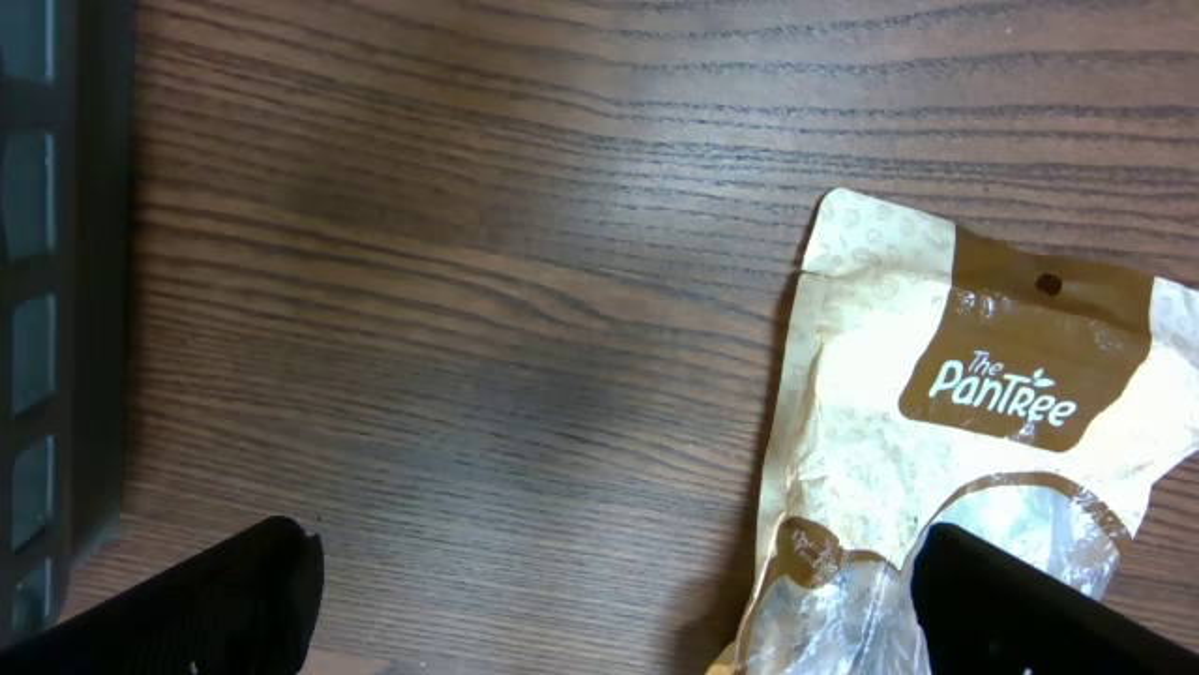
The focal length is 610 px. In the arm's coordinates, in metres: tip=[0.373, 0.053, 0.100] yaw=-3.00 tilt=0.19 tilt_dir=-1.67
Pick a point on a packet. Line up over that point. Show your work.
Packet: pixel (988, 387)
Spot straight below the gripper: (582, 355)
Error right in the picture ≈ 0.129 m
Error up in the picture ≈ -0.006 m
Picture right, in the arm's axes = (cos(yaw), sin(yaw)) = (cos(-3.00), sin(-3.00)) = (-0.990, -0.141)
Picture up, in the arm's axes = (-sin(yaw), cos(yaw)) = (0.141, -0.990)
Move = error right × picture right + error up × picture up = 0.129 × (-0.990, -0.141) + (-0.006) × (0.141, -0.990) = (-0.129, -0.012) m
Goal = tip + move = (0.373, 0.053) + (-0.129, -0.012) = (0.244, 0.041) m
Distance to move = √((-0.129)² + (-0.012)²) = 0.130 m
Lined up already (within 0.02 m)? 0.130 ≥ 0.02, so no
